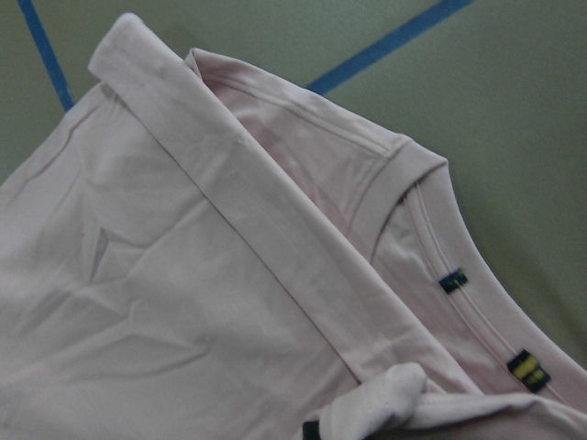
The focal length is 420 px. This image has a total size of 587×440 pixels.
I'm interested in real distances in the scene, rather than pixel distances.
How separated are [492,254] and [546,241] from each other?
0.084 ft

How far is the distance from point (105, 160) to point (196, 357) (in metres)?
0.132

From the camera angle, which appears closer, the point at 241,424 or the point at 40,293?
the point at 241,424

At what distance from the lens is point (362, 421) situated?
168mm

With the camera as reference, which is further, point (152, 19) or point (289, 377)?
point (152, 19)

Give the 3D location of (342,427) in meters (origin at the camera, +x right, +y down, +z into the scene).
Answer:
(0.019, 0.083, 0.167)

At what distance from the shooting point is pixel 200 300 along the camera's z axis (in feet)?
0.785

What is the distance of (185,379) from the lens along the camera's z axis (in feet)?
0.792

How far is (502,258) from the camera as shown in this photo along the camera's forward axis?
8.22 inches

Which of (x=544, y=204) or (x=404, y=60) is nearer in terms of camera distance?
(x=544, y=204)

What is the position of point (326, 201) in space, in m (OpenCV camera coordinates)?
(0.018, -0.009, 0.232)

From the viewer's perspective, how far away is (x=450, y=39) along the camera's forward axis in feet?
0.740

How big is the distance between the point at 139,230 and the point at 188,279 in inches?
1.70

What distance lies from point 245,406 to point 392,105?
182 mm

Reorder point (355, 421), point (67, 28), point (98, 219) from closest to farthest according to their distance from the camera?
point (355, 421) → point (98, 219) → point (67, 28)

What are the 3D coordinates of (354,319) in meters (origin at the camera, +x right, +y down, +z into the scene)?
(0.030, 0.051, 0.214)

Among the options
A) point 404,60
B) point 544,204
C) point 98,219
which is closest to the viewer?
point 544,204

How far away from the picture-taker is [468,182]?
8.51 inches

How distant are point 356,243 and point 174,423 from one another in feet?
0.474

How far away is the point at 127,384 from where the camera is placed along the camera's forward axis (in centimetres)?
25.0

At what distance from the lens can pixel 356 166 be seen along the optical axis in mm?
228

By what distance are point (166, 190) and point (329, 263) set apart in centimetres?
10.8

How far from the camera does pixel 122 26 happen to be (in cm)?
25.6
